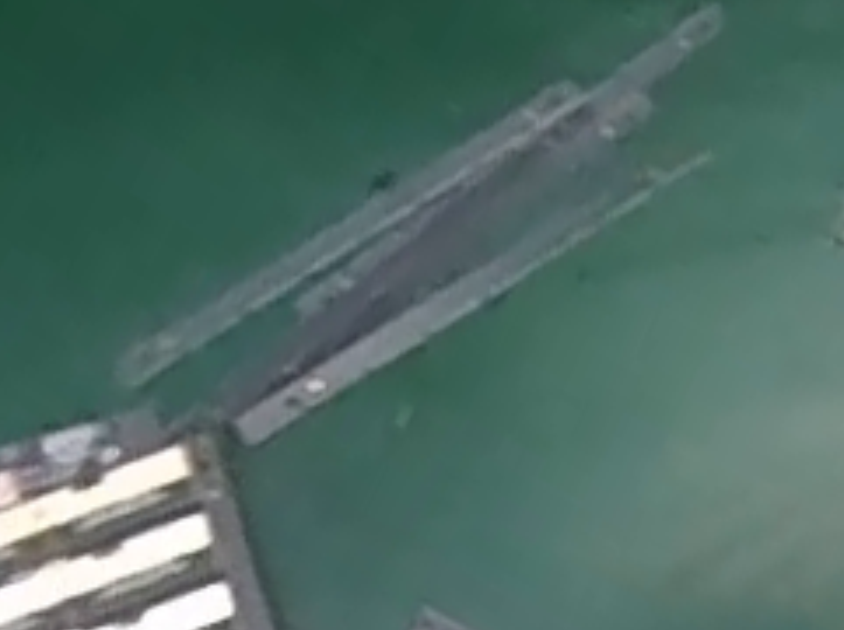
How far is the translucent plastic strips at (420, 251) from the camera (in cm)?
35.3
